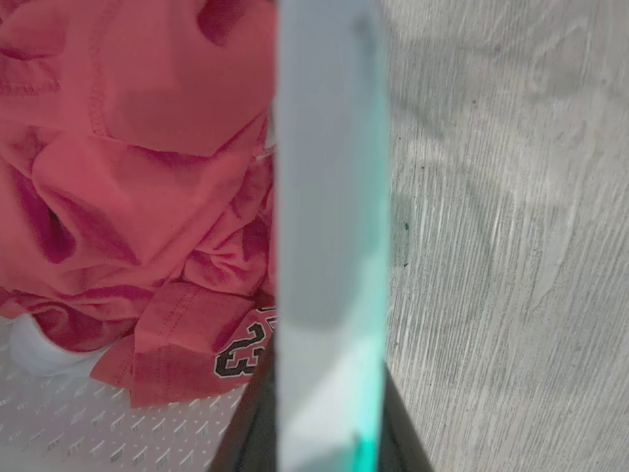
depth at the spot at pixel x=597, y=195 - 0.182 meters
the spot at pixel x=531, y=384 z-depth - 0.220 meters
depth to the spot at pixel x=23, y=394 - 0.199 meters
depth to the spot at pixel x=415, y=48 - 0.184 meters
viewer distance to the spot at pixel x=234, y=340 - 0.208 meters
